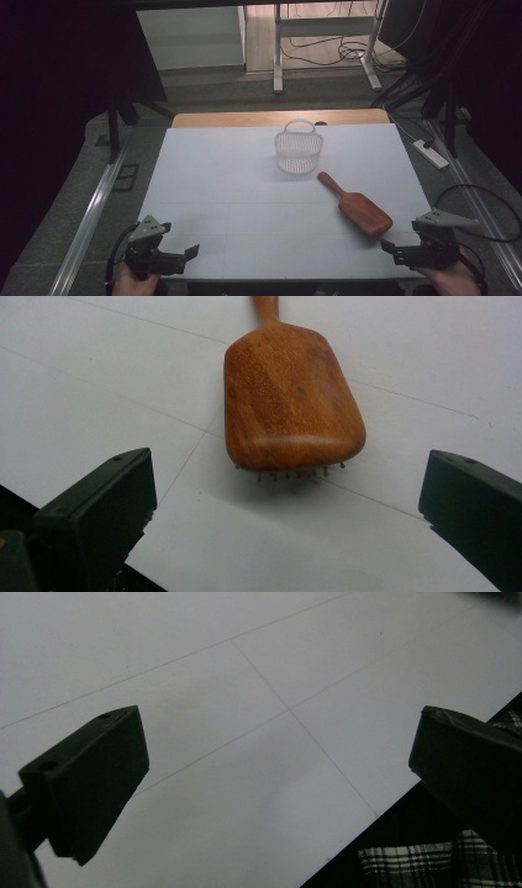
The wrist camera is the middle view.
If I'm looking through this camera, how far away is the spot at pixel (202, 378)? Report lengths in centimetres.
24.5 cm.
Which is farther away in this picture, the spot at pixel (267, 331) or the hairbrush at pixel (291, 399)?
The spot at pixel (267, 331).
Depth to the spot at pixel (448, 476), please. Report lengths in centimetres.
8.1 cm.
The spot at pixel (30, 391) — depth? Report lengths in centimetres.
25.9 cm.
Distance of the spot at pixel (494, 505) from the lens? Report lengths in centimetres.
6.7 cm.
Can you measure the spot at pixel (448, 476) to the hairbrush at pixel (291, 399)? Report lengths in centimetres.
9.8 cm.
